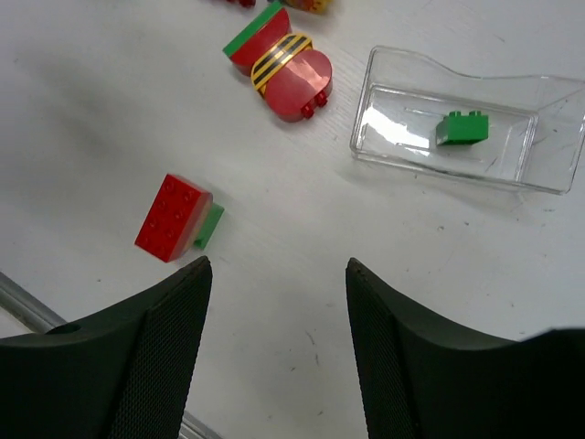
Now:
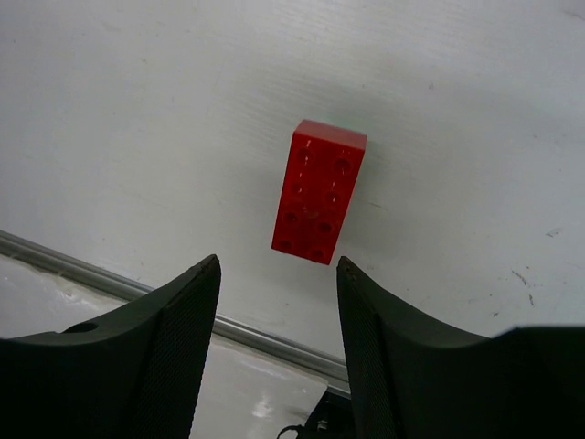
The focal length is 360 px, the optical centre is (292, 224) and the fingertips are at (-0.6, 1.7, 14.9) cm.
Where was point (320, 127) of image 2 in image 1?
[182, 177]
